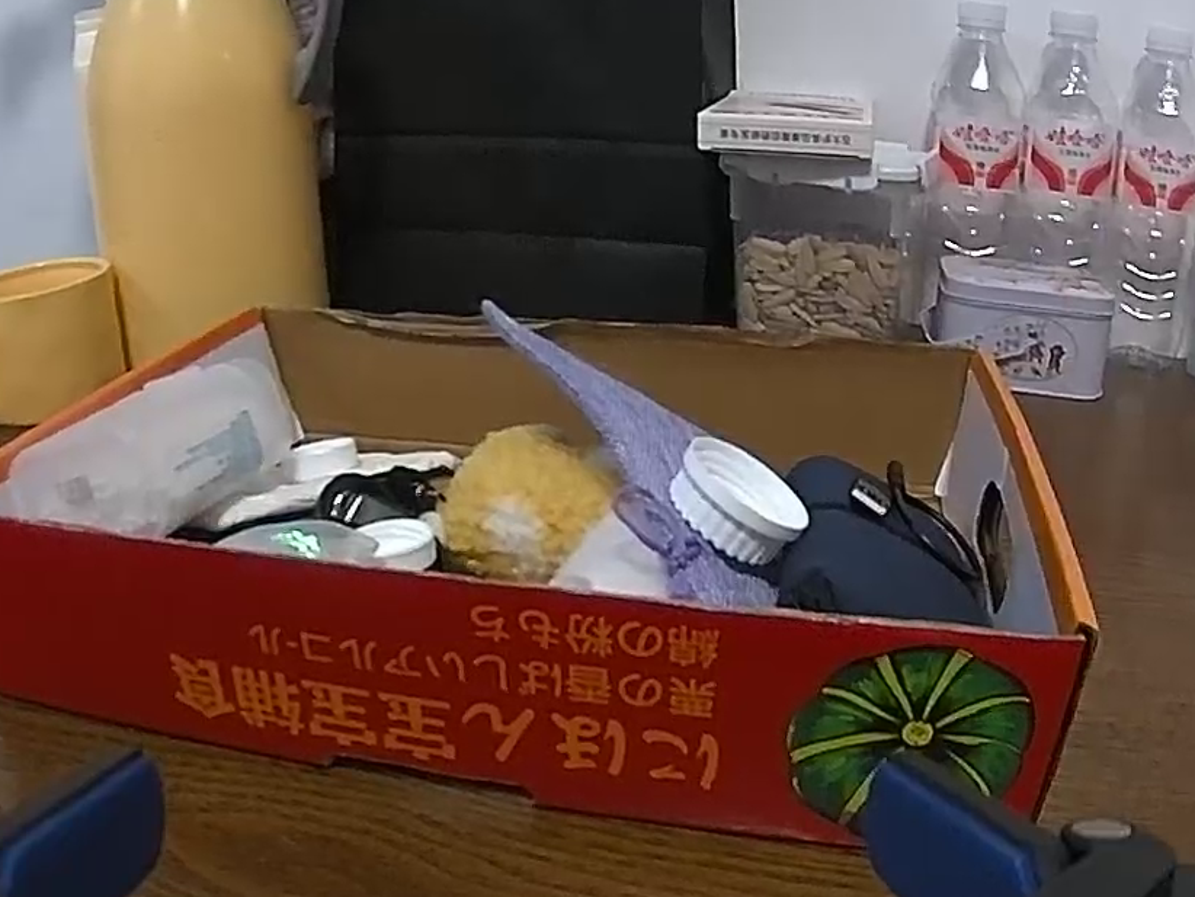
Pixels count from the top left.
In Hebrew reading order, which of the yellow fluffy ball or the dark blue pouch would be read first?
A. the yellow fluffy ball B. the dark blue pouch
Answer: B.
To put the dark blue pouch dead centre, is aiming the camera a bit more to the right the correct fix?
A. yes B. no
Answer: A.
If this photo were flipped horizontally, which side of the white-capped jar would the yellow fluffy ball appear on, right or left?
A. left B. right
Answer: B.
